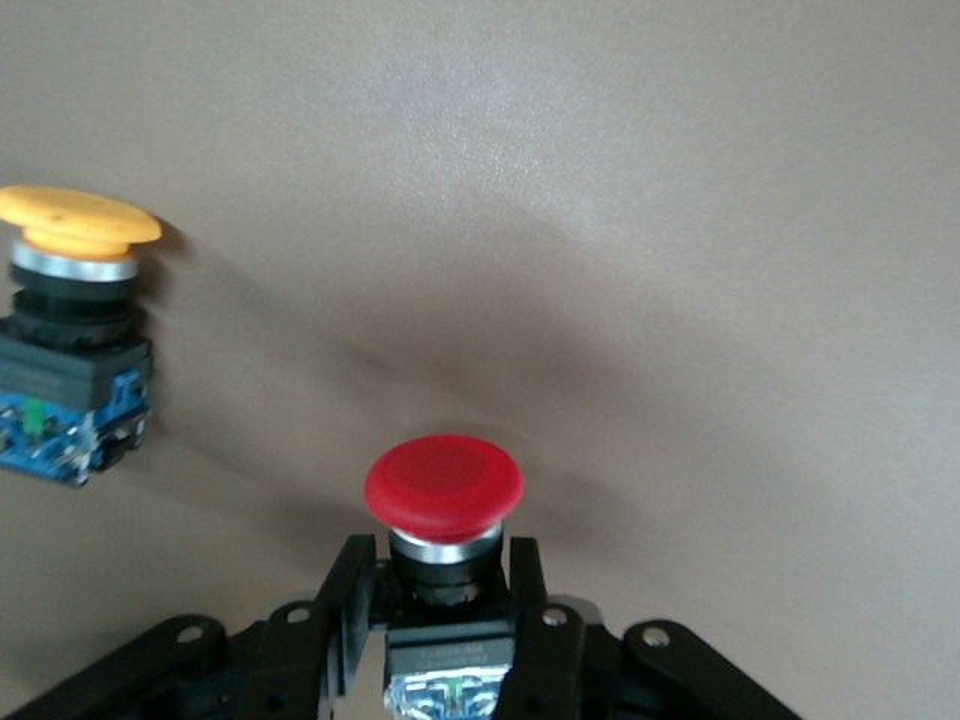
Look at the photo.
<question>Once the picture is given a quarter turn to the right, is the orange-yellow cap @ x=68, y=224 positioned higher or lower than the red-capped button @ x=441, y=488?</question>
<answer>Higher</answer>
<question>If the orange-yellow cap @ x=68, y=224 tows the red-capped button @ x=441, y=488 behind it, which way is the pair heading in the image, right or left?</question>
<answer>Left</answer>
